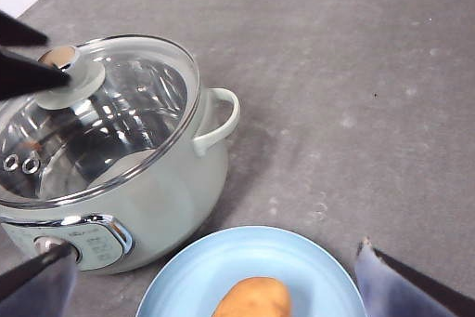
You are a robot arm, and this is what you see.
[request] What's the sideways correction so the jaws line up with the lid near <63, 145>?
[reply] 17.2 centimetres left
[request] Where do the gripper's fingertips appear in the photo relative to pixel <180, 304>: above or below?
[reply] above
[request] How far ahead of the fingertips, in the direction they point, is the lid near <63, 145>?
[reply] 33.8 centimetres
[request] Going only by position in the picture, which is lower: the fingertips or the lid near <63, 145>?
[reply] the fingertips
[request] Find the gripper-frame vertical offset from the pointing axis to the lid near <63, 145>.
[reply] 7.1 centimetres down
